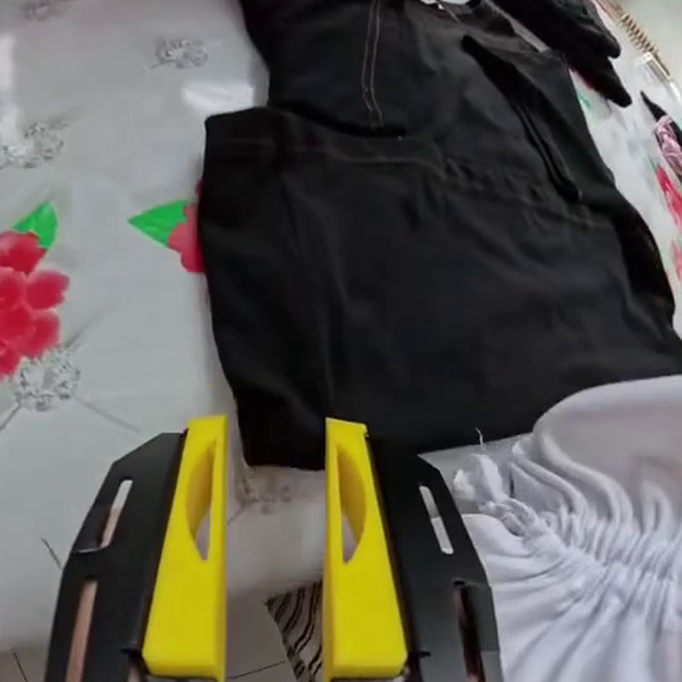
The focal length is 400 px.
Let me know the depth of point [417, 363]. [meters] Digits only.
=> 0.278
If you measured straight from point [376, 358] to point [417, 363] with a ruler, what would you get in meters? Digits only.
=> 0.034
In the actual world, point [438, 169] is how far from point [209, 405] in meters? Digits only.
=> 0.262
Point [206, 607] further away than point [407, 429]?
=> No
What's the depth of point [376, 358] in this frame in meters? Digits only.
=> 0.263
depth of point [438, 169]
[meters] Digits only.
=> 0.327
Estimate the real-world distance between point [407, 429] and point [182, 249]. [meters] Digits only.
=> 0.181
